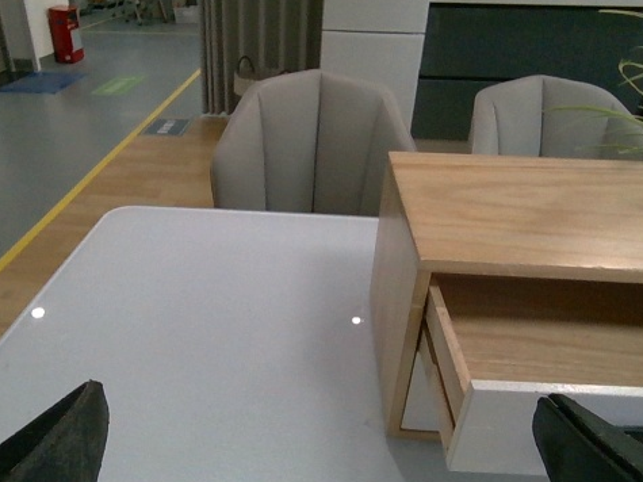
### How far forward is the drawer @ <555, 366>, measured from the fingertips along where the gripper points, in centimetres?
Approx. 27 centimetres

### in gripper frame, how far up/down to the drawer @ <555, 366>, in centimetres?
Down by 20 centimetres

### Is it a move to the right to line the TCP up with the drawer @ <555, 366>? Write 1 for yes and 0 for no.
1

